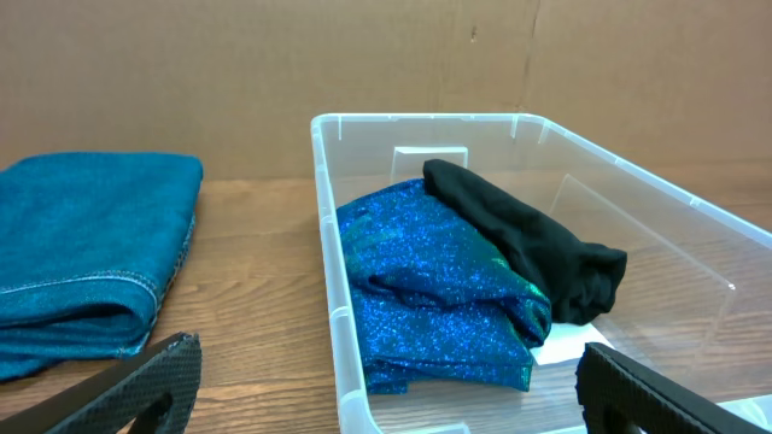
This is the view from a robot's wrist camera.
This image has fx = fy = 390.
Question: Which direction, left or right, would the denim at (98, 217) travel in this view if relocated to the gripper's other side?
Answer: right

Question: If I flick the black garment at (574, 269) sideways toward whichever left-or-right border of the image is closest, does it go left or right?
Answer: right

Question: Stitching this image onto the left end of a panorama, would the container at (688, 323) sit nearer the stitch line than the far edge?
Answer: yes

